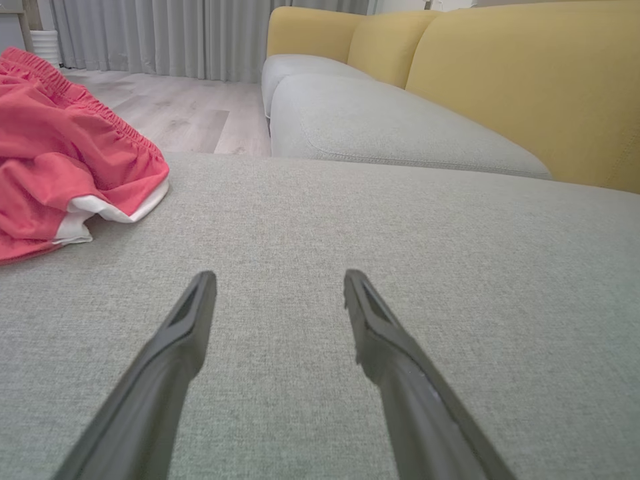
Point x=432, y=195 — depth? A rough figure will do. 14 inches
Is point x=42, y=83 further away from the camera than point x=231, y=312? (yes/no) yes
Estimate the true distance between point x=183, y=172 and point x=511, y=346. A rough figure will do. 13 inches
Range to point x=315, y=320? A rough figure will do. 8 inches
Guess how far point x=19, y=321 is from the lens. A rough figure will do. 6 inches
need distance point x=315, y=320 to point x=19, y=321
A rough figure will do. 6 inches
